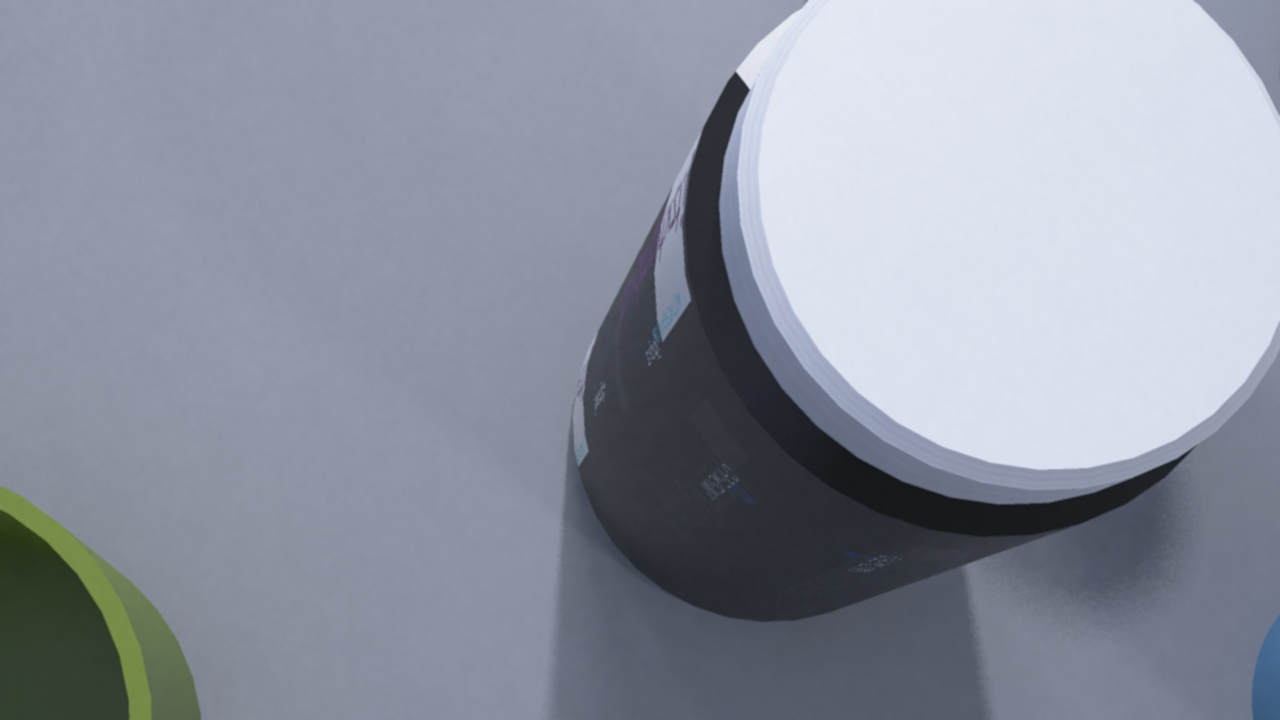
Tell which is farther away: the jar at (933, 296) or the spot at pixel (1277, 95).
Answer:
The spot at pixel (1277, 95) is more distant.
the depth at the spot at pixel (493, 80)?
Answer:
About 36.4 centimeters from the camera.
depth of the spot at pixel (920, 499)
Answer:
I'd say 21.6 centimeters.
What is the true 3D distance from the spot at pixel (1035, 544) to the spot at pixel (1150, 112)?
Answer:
That's roughly 16.1 centimeters.
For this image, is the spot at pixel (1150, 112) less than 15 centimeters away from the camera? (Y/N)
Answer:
N
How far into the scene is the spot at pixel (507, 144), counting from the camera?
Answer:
It's 36.1 centimeters away.
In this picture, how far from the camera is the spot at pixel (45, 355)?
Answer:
Its depth is about 33.8 centimeters.
